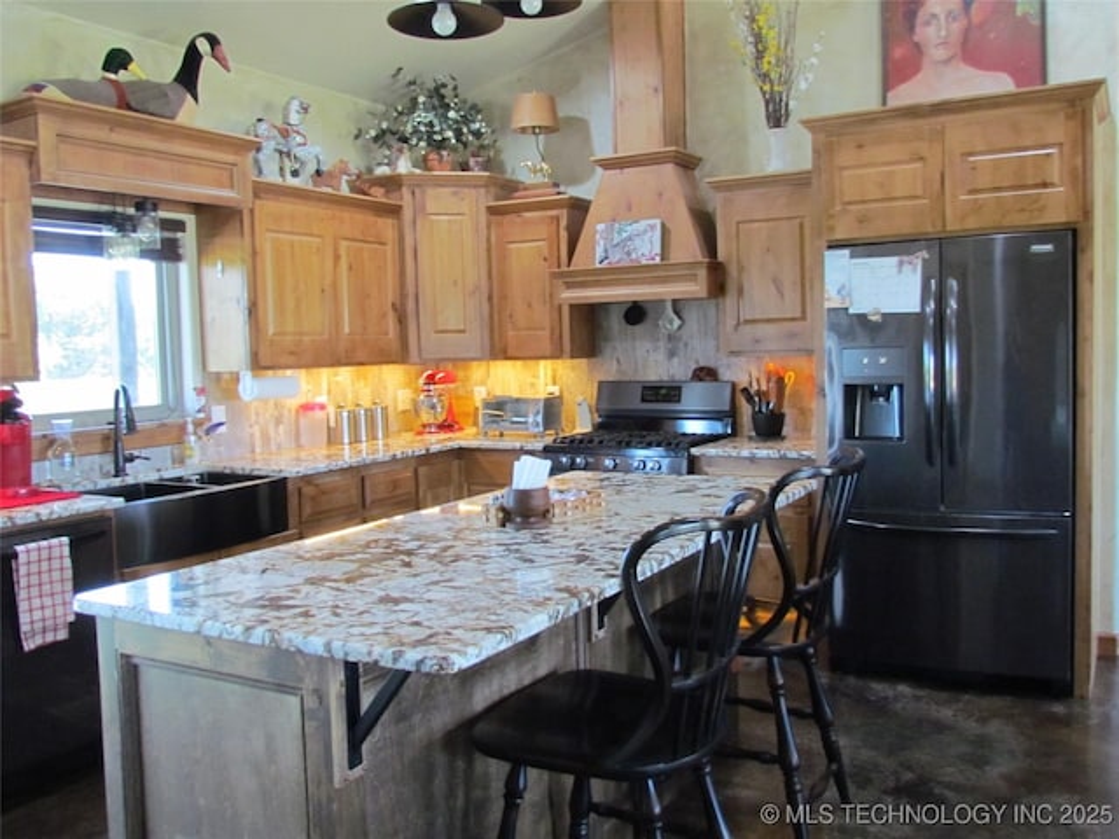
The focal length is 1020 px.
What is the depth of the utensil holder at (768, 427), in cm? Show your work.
Opposite edges: (751, 421), (785, 421)
Real span: about 16.7 cm
Span in the image = 785 - 751 = 34 px
Depth = focal length * real span / span in the image = 1020 * 16.7 / 34 = 501.0 cm
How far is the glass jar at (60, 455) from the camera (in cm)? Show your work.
Opposite edges: (58, 418), (64, 484)
Real span: about 25.3 cm
Span in the image = sqrt((64 - 58)^2 + (484 - 418)^2) = 66 px
Depth = focal length * real span / span in the image = 1020 * 25.3 / 66 = 391.0 cm
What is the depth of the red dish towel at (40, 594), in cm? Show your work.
Opposite edges: (40, 540), (48, 645)
Real span: about 32.4 cm
Span in the image = sqrt((48 - 40)^2 + (645 - 540)^2) = 105 px
Depth = focal length * real span / span in the image = 1020 * 32.4 / 105 = 314.7 cm
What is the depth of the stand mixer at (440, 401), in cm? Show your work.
Opposite edges: (433, 368), (442, 433)
Real span: about 36.2 cm
Span in the image = sqrt((442 - 433)^2 + (433 - 368)^2) = 66 px
Depth = focal length * real span / span in the image = 1020 * 36.2 / 66 = 559.5 cm
